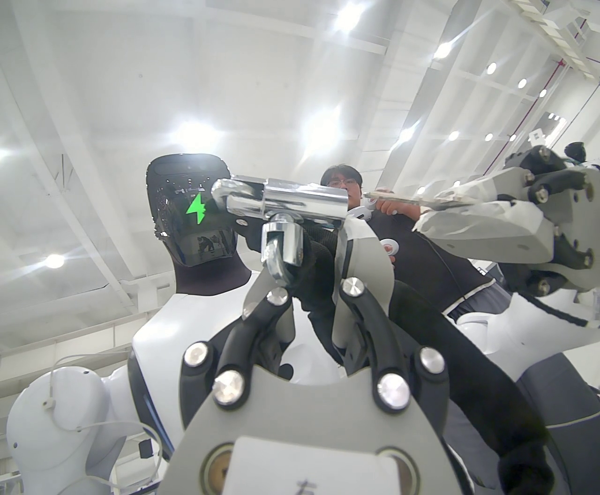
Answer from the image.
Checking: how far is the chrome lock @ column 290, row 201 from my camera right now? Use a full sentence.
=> The camera is separated from the chrome lock @ column 290, row 201 by 3 inches.
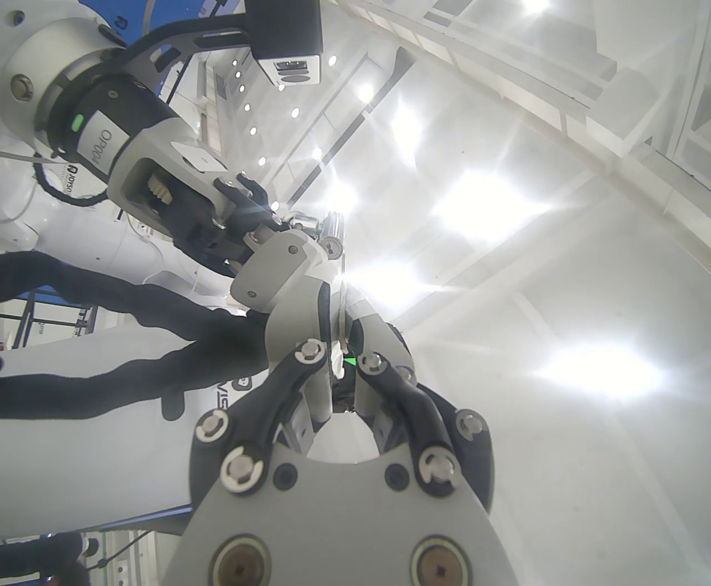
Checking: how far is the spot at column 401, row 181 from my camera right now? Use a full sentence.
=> The camera is separated from the spot at column 401, row 181 by 190 inches.
